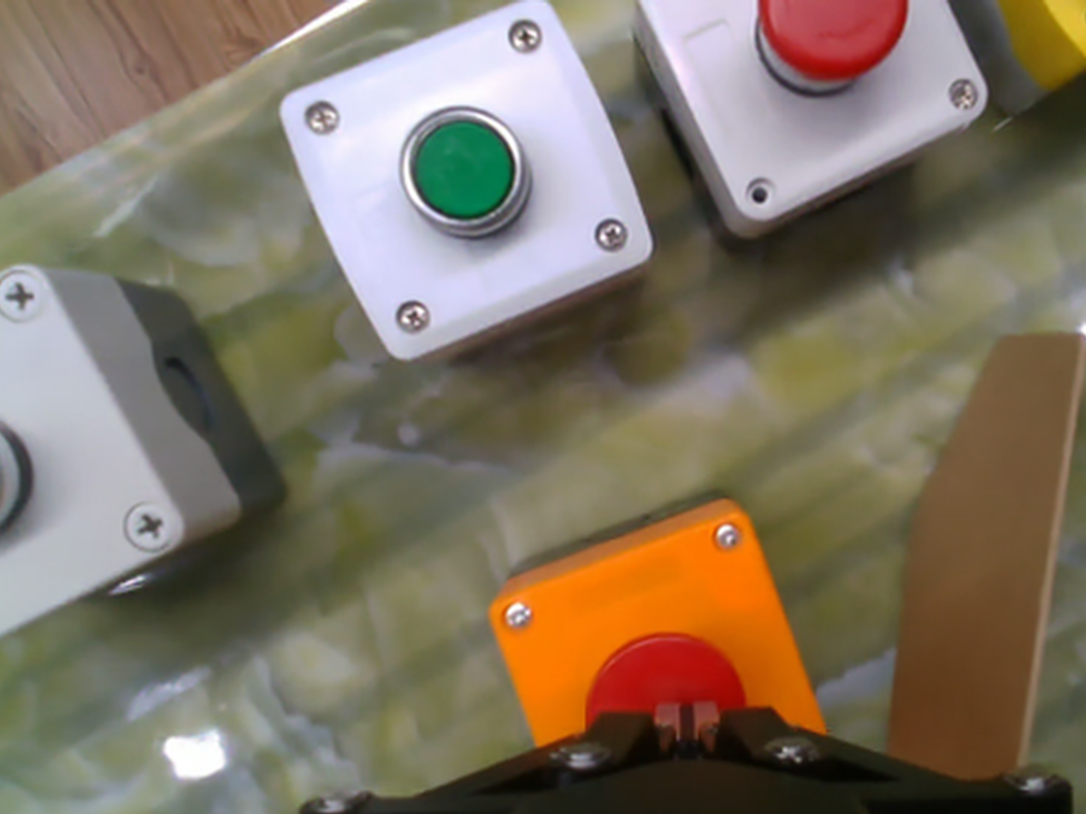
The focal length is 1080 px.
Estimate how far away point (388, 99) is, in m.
0.26
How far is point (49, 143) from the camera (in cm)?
115.5
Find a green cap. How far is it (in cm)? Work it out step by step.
Position in the image: (463, 164)
Endpoints: (428, 134), (500, 206)
Apparent span = √((500 − 428)² + (206 − 134)²) = 102 px
Physical span ≈ 2.3 cm
Distance = focal length × physical span ÷ apparent span = 1080 × 2.3 ÷ 102 = 24.4 cm
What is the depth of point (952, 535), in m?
0.32
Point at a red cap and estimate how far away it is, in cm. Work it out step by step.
Position in the image: (665, 670)
Endpoints: (595, 682), (734, 668)
Apparent span = √((734 − 595)² + (682 − 668)²) = 140 px
Physical span ≈ 3.4 cm
Distance = focal length × physical span ÷ apparent span = 1080 × 3.4 ÷ 140 = 26.2 cm
